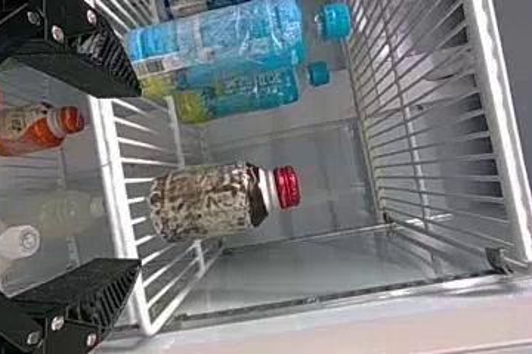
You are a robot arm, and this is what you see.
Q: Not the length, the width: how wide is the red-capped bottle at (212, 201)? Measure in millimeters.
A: 64 mm
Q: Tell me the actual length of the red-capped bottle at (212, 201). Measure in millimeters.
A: 128 mm
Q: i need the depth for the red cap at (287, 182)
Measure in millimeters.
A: 283 mm
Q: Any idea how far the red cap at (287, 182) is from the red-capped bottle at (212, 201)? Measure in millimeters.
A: 68 mm
